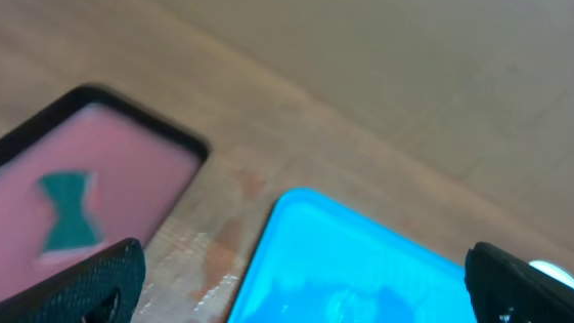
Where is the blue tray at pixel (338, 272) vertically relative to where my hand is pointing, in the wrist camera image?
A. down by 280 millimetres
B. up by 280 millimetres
A
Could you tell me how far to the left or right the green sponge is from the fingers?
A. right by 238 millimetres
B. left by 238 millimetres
B
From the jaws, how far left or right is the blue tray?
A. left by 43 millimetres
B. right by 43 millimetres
B
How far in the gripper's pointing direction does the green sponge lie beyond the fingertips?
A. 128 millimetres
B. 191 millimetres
B
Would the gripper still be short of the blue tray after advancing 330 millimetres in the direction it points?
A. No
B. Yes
A
